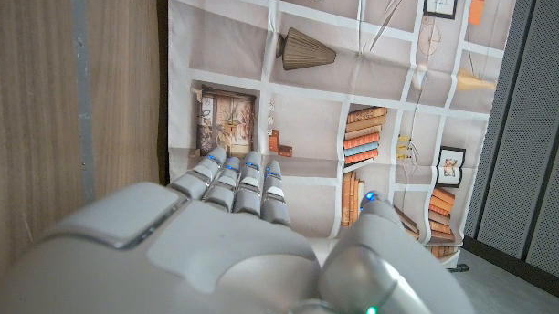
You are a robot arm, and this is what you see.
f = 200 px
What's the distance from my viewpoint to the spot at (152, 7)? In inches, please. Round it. Around 13 inches.
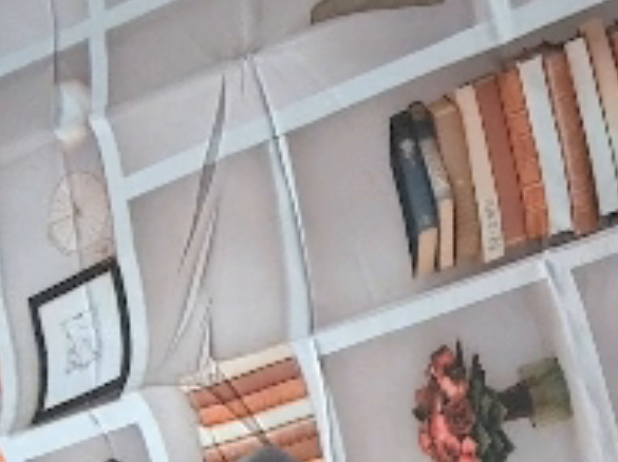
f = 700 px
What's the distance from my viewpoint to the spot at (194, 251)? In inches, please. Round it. Around 25 inches.
